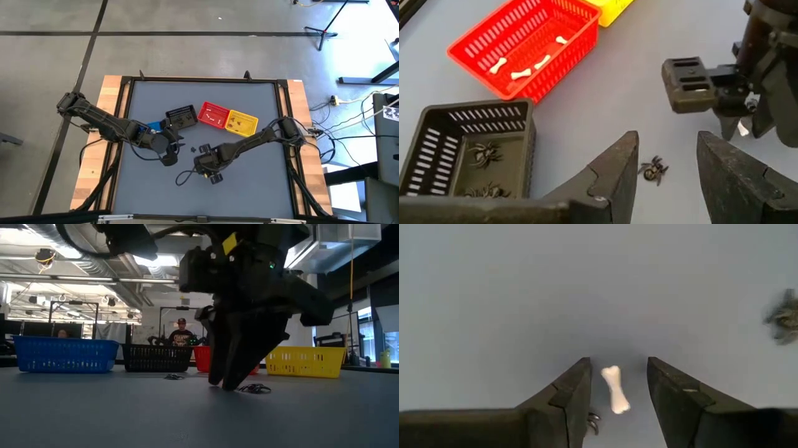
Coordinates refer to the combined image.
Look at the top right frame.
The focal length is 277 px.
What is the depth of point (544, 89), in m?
0.327
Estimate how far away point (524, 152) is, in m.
0.251
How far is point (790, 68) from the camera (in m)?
0.189
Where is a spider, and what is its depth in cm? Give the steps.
Location: (655, 170)
Edges: (647, 180), (659, 156)
Size in pixels = √((659 - 647)² + (180 - 156)²) = 27 px
Physical size ≈ 2.9 cm
Depth = focal length · physical size / size in pixels = 277 · 2.9 / 27 = 29.8 cm
